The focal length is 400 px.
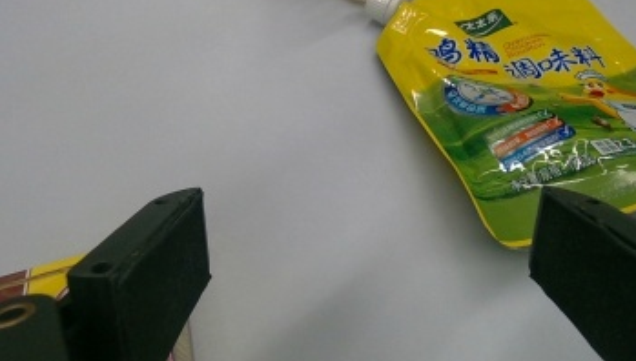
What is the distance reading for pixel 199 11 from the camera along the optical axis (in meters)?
0.290

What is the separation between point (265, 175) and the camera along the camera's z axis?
0.640 ft

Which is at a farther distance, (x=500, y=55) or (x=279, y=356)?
(x=500, y=55)

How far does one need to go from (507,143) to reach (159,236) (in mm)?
144

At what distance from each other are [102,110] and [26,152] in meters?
0.044

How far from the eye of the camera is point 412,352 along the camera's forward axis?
0.467ft

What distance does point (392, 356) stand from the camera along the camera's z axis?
0.142 metres

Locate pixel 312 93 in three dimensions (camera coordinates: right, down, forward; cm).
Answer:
(-0.3, -5.0, 23.0)

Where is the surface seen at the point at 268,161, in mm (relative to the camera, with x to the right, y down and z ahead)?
(-25, -10, 200)

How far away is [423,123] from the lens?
0.610 ft

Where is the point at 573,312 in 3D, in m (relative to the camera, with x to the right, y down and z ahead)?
(0.052, 0.027, 0.079)

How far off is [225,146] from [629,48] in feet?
0.798

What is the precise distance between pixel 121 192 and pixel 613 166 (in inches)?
8.42

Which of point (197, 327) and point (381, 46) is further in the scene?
point (381, 46)

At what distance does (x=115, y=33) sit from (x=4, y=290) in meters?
0.199

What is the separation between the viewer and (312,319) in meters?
0.151

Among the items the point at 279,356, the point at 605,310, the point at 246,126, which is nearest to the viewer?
the point at 605,310

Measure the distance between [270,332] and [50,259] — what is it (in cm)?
10.4

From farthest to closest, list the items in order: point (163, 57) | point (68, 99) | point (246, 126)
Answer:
1. point (163, 57)
2. point (68, 99)
3. point (246, 126)

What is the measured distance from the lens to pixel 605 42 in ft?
0.777

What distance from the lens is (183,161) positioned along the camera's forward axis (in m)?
0.203

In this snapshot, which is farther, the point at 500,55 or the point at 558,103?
the point at 500,55

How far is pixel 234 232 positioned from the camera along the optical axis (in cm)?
17.6
